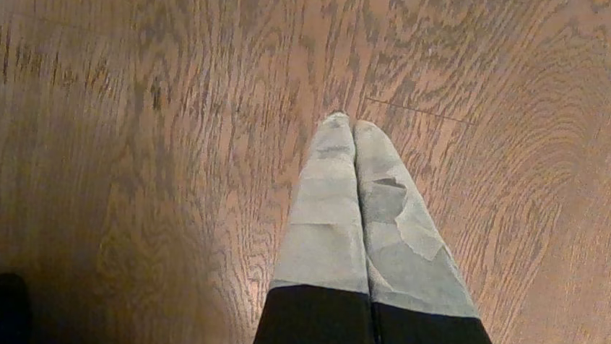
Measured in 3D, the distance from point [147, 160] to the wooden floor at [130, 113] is 5.2 cm.
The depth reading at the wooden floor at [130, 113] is 49.1 cm.
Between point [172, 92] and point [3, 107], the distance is 18.2 cm.
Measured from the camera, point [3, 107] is 48.9 cm away.
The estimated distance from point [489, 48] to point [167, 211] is 38.6 cm.
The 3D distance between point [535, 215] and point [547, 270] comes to 7.5 cm.
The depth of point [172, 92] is 48.5 cm.
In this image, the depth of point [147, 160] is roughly 50.5 cm.
